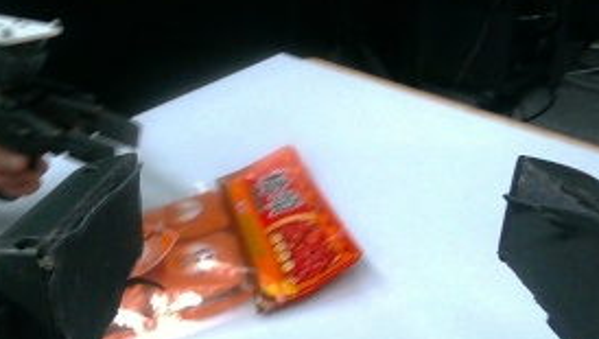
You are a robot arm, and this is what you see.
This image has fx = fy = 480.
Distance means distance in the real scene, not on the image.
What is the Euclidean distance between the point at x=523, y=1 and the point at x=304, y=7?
about 0.75 m
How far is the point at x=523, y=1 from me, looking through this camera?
about 1.65 m
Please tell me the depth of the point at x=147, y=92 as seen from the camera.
about 1.29 m
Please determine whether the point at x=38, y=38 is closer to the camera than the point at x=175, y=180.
yes
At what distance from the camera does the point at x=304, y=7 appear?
about 1.63 m
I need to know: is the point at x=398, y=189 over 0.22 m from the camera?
yes
